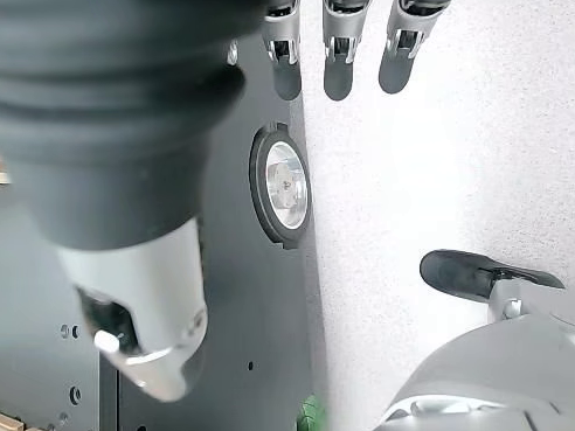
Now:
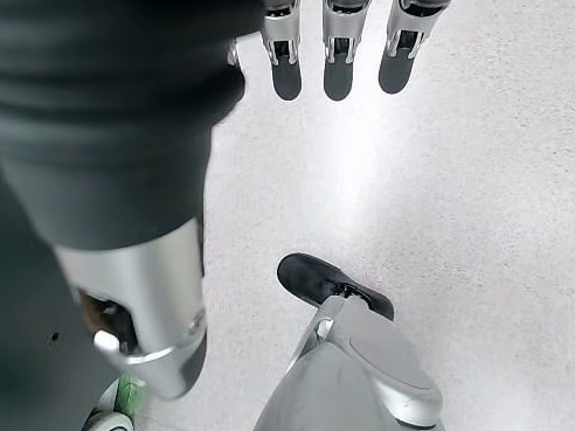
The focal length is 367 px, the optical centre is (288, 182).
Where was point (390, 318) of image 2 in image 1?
[562, 293]
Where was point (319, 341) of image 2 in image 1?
[520, 315]
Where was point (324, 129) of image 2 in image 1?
[424, 123]
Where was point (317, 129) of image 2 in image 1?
[417, 125]
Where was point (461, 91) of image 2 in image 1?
[560, 42]
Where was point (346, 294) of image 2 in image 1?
[508, 278]
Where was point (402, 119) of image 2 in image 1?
[505, 89]
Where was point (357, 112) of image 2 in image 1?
[453, 97]
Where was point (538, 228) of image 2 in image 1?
out of view
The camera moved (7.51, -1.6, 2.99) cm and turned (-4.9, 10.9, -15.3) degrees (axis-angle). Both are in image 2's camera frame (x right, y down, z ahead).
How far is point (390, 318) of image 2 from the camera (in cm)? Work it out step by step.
Same point in image 1: (562, 293)
Lens distortion: small
Corrected for the turn = (562, 293) rotated by (4.9, -10.9, 15.3) degrees = (432, 301)
Shift in x = 432 - 390 = 42 px
Pixels from centre = 432 - 288 = 144 px
Depth = (focal length * move right - pixels from centre * move ahead) / shift = (367 * 7.51 - 144 * 2.99) / 42 = (2756.17 - 430.56) / 42 = 2325.61 / 42 = 55.4 cm
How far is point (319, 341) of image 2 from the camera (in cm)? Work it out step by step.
Same point in image 1: (520, 315)
Lens distortion: small
Corrected for the turn = (520, 315) rotated by (4.9, -10.9, 15.3) degrees = (394, 312)
Shift in x = 394 - 319 = 75 px
Pixels from centre = 394 - 288 = 106 px
Depth = (focal length * move right - pixels from centre * move ahead) / shift = (367 * 7.51 - 106 * 2.99) / 75 = (2756.17 - 316.94) / 75 = 2439.23 / 75 = 32.5 cm
